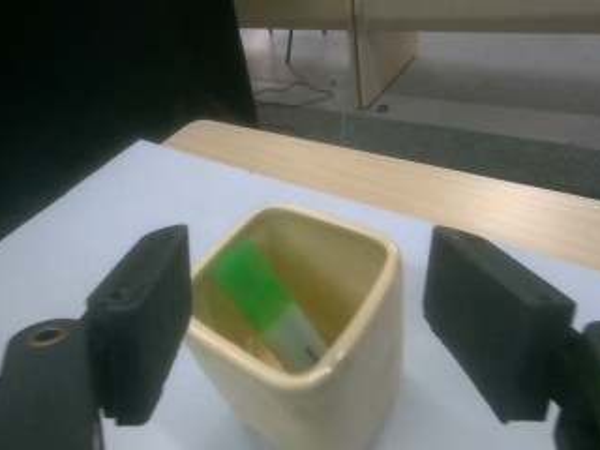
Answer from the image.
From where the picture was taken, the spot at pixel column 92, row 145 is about 36.4 inches away.
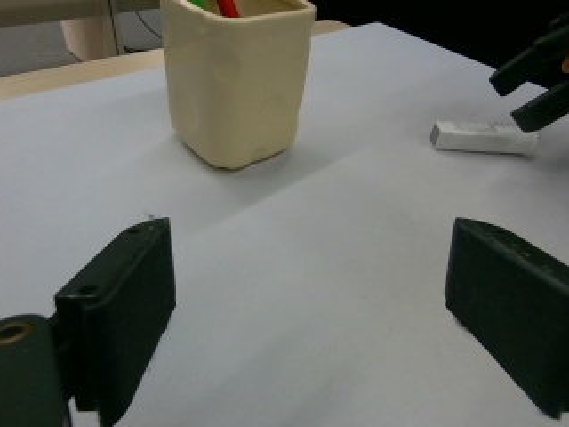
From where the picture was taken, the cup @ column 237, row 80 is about 9.3 inches away.
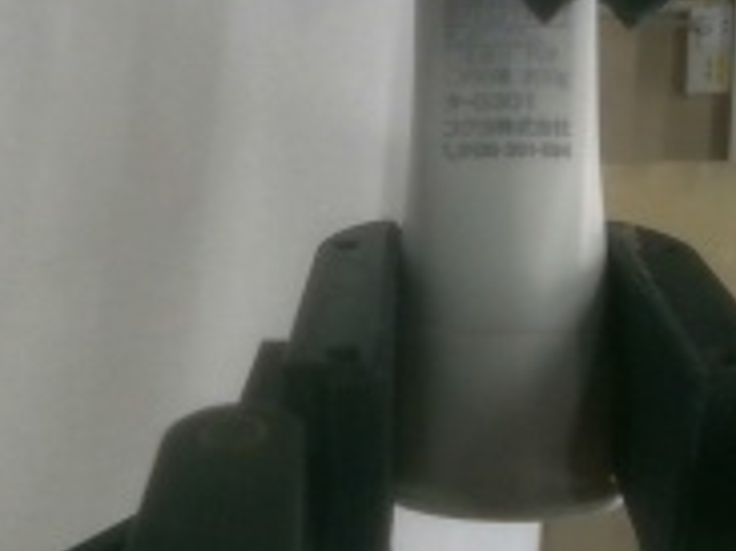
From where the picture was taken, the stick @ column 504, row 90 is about 3.2 inches away.
